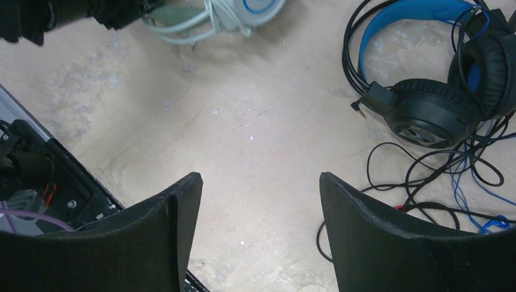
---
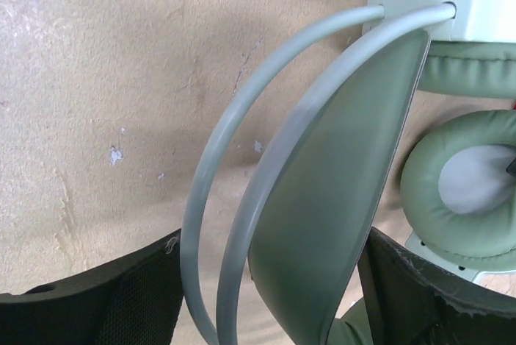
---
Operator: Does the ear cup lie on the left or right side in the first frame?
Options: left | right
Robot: right
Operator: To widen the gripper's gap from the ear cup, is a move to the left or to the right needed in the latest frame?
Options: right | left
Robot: left
